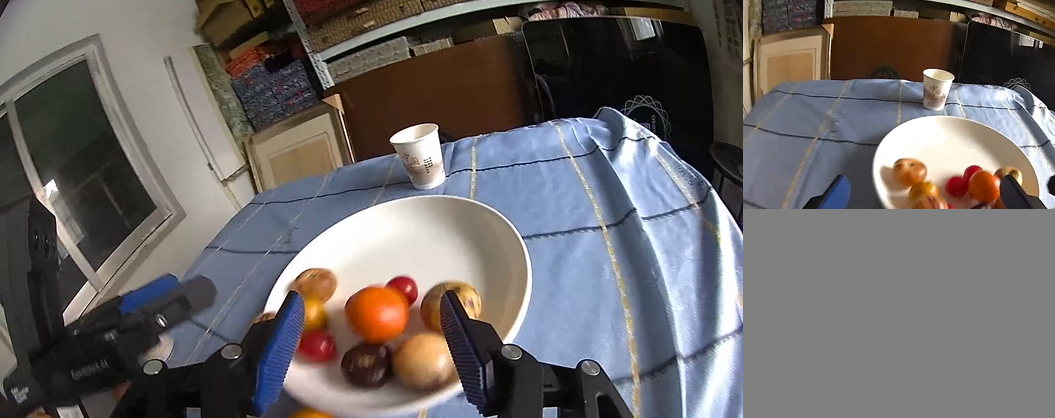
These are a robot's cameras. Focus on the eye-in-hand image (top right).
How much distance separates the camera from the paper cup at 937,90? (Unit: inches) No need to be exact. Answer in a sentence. Looking through the camera, the paper cup at 937,90 is about 17 inches away.
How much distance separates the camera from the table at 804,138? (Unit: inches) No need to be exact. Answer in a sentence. Looking through the camera, the table at 804,138 is about 12 inches away.
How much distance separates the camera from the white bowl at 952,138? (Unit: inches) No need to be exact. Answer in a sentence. Looking through the camera, the white bowl at 952,138 is about 14 inches away.
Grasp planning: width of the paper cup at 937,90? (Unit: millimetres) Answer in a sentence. The paper cup at 937,90 measures 62 millimetres across.
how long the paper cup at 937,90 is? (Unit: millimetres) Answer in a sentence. A ruler laid along the paper cup at 937,90 would read about 104 millimetres.
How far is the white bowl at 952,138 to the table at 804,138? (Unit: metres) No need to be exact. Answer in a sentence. The straight-line distance between the white bowl at 952,138 and the table at 804,138 is 0.29 metres.
